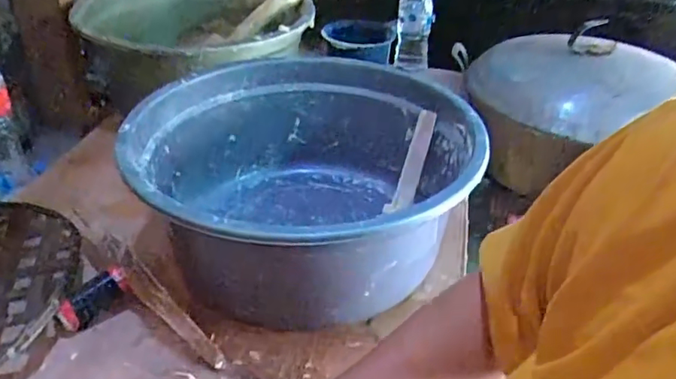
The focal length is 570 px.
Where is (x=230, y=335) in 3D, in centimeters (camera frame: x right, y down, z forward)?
(-12.2, 16.5, 64.5)

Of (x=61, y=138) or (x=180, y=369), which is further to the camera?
(x=61, y=138)

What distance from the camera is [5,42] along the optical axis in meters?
1.03

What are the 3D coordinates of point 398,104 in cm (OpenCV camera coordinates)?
(8.8, -12.4, 82.4)

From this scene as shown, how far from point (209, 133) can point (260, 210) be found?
0.14 m

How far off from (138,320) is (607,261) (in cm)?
51.7

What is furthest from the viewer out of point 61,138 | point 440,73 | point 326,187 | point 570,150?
point 440,73

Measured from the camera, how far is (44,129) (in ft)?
3.50

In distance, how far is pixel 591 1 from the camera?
219.9 cm

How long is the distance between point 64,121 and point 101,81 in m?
0.11

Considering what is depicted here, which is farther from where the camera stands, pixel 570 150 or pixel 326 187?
pixel 570 150

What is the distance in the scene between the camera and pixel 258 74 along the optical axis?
2.752ft

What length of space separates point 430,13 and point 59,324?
2.769 feet

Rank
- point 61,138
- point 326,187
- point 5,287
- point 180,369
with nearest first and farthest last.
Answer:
point 180,369 < point 5,287 < point 326,187 < point 61,138

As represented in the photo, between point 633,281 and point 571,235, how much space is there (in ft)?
0.16

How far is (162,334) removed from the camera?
2.057 ft

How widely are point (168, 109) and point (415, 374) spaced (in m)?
0.49

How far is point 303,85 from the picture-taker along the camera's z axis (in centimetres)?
85.3

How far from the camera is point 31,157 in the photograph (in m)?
1.05

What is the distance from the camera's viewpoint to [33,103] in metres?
1.10

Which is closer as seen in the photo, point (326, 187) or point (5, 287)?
point (5, 287)

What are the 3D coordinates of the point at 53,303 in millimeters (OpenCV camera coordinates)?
(-296, 119, 596)

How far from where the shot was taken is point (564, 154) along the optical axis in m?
1.00
